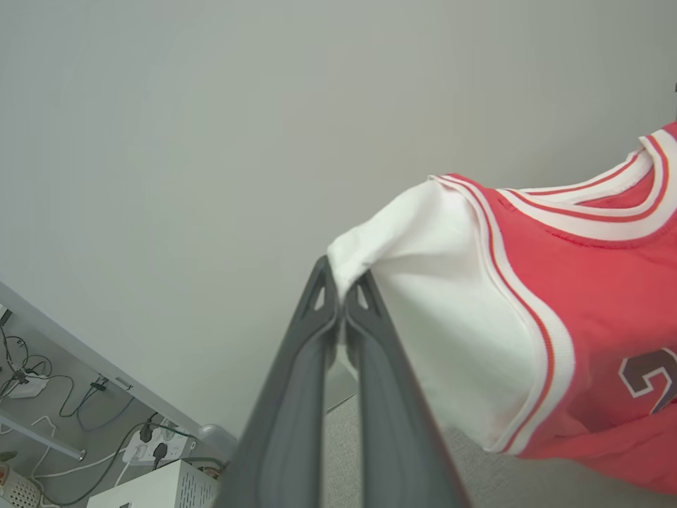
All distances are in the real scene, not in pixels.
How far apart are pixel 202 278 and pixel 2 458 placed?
1159 mm

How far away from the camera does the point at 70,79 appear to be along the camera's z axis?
1.119 ft

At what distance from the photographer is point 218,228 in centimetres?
48.3

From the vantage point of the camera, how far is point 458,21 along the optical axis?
0.457 meters

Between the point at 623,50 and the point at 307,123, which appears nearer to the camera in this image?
the point at 307,123

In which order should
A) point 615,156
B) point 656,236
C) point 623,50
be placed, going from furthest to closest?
point 615,156
point 623,50
point 656,236

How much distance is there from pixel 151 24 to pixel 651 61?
2.712 feet

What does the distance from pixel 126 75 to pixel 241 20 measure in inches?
5.57

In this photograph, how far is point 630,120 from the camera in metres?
0.659

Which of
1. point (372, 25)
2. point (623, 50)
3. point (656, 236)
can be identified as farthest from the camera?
point (623, 50)

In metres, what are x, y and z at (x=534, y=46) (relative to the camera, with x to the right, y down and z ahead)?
(0.299, -0.316, 0.514)

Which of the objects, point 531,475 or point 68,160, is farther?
point 68,160

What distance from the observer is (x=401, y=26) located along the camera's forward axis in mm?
435

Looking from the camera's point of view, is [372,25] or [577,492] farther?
[372,25]

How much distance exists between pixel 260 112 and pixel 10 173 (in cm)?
29.6

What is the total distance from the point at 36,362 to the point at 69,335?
1760mm

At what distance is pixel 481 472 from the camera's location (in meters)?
0.347

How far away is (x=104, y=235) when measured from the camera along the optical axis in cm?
43.3

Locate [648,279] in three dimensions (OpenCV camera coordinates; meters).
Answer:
(0.177, 0.015, 0.197)

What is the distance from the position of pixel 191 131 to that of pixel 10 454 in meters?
1.333

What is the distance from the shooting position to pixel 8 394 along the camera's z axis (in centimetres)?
153.3

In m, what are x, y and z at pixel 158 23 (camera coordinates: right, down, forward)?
(-0.191, -0.245, 0.344)

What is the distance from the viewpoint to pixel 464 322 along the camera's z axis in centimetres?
13.0
